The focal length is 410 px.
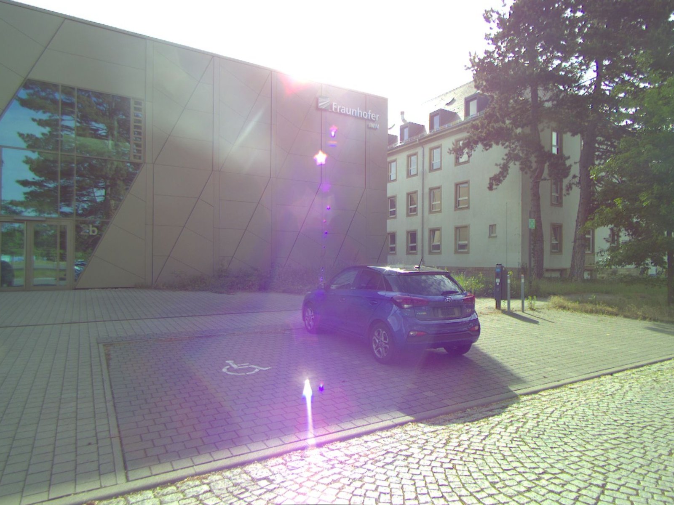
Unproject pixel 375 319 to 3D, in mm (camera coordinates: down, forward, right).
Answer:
(1033, 6665, 607)

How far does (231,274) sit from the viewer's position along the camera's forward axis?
1678 cm

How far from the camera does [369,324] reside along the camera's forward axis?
6.80 metres

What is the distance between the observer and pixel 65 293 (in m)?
13.1

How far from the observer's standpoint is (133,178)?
1637cm

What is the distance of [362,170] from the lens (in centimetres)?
2251

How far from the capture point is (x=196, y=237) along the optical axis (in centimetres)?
1766

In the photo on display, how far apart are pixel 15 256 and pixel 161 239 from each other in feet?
16.2

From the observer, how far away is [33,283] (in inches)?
577

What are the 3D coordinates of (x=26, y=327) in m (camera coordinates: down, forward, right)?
(1.40, 7.89, -6.07)

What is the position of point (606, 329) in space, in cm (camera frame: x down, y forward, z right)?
(170, 980, 622)

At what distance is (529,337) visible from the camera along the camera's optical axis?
28.0ft

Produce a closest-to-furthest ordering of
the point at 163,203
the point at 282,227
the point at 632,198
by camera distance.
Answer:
1. the point at 632,198
2. the point at 163,203
3. the point at 282,227

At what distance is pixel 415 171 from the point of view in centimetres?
3826

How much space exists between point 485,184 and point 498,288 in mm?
20371

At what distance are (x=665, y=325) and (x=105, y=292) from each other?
16035mm

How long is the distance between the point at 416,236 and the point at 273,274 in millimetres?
23212

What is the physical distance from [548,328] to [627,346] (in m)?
1.77

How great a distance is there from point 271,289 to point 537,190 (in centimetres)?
2321

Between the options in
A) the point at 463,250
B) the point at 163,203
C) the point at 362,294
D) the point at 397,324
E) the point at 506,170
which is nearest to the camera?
the point at 397,324

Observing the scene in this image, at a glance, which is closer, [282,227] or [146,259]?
[146,259]

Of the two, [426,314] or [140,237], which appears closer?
[426,314]

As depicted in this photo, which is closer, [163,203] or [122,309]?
[122,309]
